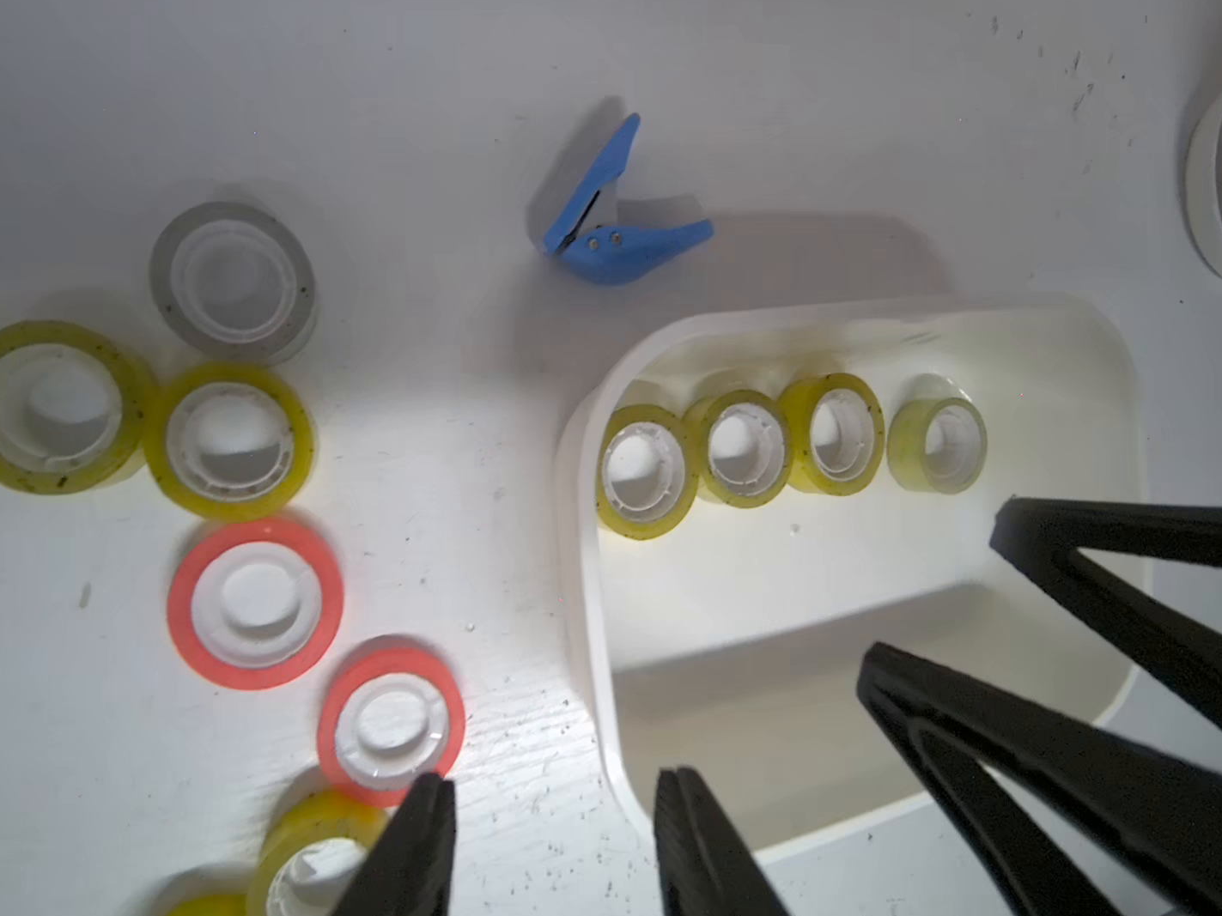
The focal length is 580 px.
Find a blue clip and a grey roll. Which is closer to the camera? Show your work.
Blue clip: pixel (622, 246), depth ~ 21.3 cm
Grey roll: pixel (171, 273), depth ~ 17.9 cm
Depths: 17.9 < 21.3
Closer to the camera: grey roll
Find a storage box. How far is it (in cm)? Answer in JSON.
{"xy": [586, 584], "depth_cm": 16.6}
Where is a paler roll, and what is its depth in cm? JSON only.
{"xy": [907, 447], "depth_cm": 26.5}
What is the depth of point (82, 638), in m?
0.187
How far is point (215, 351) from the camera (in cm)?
18.2
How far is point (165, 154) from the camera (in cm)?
19.1
